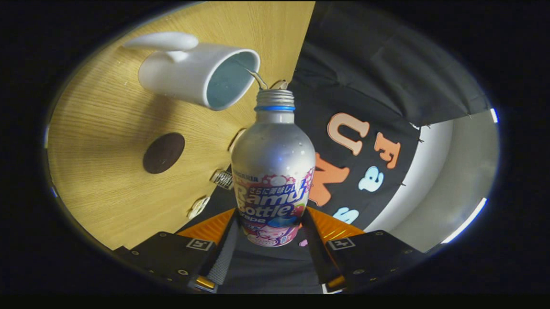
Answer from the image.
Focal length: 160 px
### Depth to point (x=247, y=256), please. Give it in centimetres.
79.8 centimetres from the camera.

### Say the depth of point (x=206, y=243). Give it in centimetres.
Depth: 7.0 centimetres.

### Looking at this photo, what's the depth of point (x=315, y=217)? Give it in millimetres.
Estimated at 117 millimetres.

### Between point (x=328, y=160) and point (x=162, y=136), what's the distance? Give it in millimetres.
That's roughly 797 millimetres.

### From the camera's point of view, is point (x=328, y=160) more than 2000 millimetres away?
No

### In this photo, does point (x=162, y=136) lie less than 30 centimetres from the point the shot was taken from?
Yes

